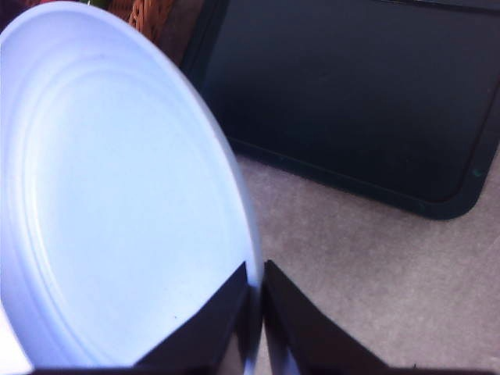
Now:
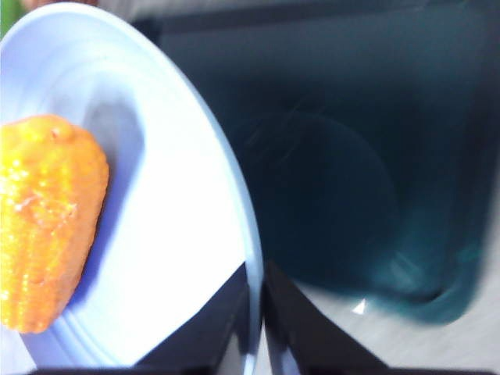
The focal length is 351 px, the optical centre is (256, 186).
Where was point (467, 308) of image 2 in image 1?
[469, 211]
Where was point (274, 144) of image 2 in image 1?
[343, 81]
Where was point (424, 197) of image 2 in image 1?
[453, 132]
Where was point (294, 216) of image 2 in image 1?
[349, 136]
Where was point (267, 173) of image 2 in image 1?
[332, 101]
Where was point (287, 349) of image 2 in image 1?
on the gripper
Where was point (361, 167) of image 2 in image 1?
[411, 106]
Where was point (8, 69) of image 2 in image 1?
out of view
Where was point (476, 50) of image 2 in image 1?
out of view
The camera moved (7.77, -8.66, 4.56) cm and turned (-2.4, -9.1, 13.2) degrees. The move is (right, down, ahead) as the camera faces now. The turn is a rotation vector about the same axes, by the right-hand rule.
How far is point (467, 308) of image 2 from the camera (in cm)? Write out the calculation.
In image 1: (469, 211)
Lens distortion: small
Without the rotation = (469, 211) rotated by (2.4, 9.1, -13.2) degrees = (552, 136)
Shift in y = 136 - 308 = -172 px
Pixels from centre = 136 - 186 = -50 px
Depth = (focal length * move down - pixels from centre * move ahead) / shift = (351 * (-8.66) - (-50) * 4.56) / (-172) = (-3039.66 - (-228)) / (-172) = -2811.66 / (-172) = 16.3 cm
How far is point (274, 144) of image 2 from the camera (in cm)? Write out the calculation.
In image 1: (343, 81)
Lens distortion: small
Without the rotation = (343, 81) rotated by (2.4, 9.1, -13.2) degrees = (376, 34)
Shift in y = 34 - 144 = -110 px
Pixels from centre = 34 - 186 = -152 px
Depth = (focal length * move down - pixels from centre * move ahead) / shift = (351 * (-8.66) - (-152) * 4.56) / (-110) = (-3039.66 - (-693.12)) / (-110) = -2346.54 / (-110) = 21.3 cm
